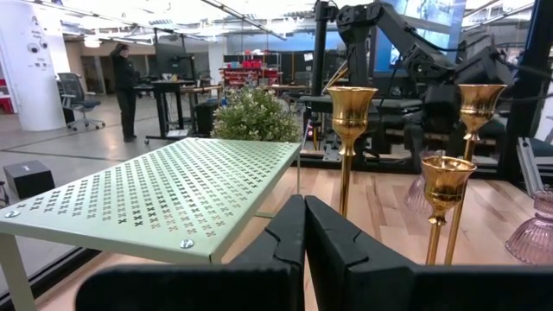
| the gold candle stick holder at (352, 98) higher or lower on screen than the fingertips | higher |
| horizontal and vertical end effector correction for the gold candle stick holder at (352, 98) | right by 3cm and up by 3cm |
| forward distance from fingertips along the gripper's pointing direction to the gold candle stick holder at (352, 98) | 8cm |
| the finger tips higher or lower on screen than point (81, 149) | lower |
